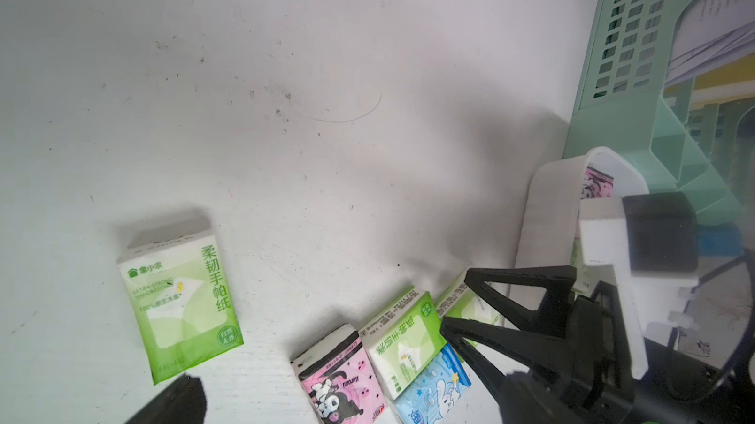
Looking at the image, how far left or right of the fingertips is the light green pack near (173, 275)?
left 107 millimeters

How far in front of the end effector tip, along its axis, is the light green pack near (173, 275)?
88 millimeters

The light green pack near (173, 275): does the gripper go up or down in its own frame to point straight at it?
down

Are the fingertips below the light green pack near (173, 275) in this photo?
yes

